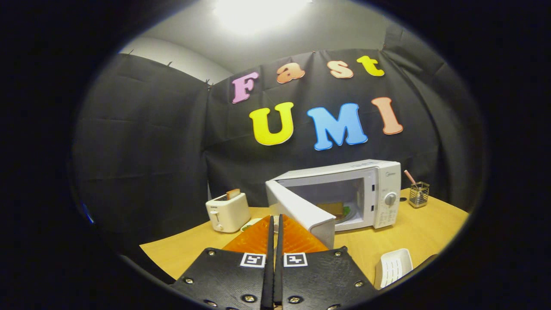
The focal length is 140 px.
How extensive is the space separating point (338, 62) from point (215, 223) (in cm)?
139.4

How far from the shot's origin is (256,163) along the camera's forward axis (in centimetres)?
92.9

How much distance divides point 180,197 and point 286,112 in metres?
0.977

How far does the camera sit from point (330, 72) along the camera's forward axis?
2.527 feet

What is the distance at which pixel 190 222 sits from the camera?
771 mm

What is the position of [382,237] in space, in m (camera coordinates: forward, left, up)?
(0.278, -0.315, -0.271)

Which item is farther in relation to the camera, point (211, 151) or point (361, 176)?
point (211, 151)

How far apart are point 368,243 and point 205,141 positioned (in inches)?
49.08

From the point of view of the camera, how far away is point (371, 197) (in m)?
0.344

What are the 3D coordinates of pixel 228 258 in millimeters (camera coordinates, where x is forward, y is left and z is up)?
(60, 30, -67)

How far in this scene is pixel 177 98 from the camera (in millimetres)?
777

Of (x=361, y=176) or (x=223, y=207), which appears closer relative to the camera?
(x=361, y=176)

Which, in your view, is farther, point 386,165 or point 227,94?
point 227,94

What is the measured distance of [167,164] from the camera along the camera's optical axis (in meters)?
0.714

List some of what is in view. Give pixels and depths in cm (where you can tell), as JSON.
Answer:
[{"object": "pink stick", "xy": [409, 177]}, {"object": "microwave door", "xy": [301, 211]}, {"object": "white toaster", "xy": [227, 211], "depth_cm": 50.0}, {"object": "wire mesh cup", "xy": [419, 194]}, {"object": "food", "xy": [333, 209]}, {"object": "small white ribbed dish", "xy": [394, 267]}]

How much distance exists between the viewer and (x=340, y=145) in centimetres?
75.7

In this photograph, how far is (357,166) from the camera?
1.289 feet

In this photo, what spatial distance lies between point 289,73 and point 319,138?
64.0cm
